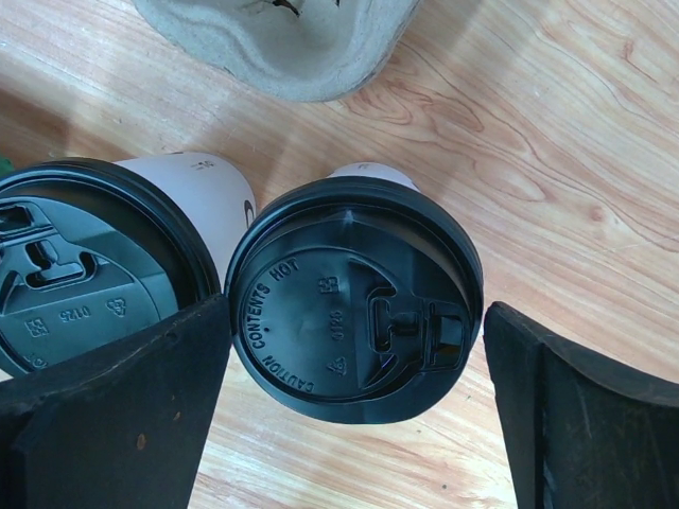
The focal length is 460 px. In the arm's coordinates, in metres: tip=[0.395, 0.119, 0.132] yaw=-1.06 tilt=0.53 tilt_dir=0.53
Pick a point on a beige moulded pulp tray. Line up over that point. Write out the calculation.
Beige moulded pulp tray: pixel (305, 48)
Going straight down, the gripper lands at: (356, 306)
Gap right in the image ~ -0.021 m
Gap up in the image ~ 0.083 m
Image right, in the arm's axes = (cos(yaw), sin(yaw)) = (cos(-1.06), sin(-1.06)) = (0.489, -0.872)
Image up, in the arm's axes = (-sin(yaw), cos(yaw)) = (0.872, 0.489)
Move = gap right * image right + gap up * image up = -0.021 * (0.489, -0.872) + 0.083 * (0.872, 0.489) = (0.062, 0.059) m
Goal = tip + move = (0.395, 0.119) + (0.062, 0.059) = (0.457, 0.178) m
Distance to move = sqrt(0.062**2 + 0.059**2) = 0.086 m
Lined up before the move (within 0.02 m)? 0.086 >= 0.02, so no
